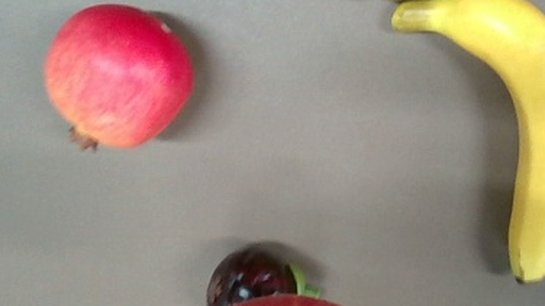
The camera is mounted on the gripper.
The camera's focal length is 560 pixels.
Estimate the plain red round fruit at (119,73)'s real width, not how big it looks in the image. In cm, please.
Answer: 7.7 centimetres.
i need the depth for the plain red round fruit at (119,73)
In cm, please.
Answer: 29.4 centimetres.
